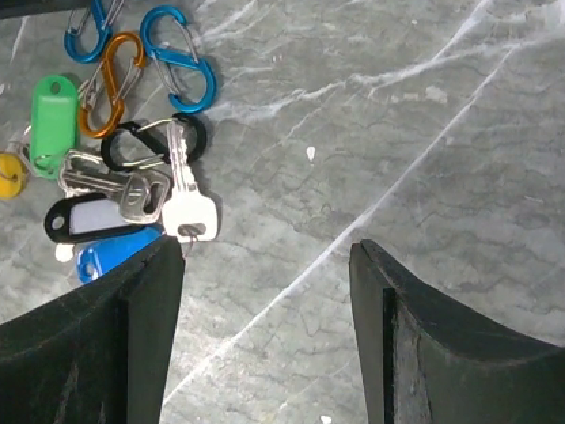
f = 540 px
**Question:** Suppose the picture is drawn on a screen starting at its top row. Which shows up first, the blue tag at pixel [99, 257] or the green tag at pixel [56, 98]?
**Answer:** The green tag.

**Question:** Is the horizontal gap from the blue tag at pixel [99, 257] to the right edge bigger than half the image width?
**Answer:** Yes.

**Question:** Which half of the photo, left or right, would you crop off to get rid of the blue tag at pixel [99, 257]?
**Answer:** Left.

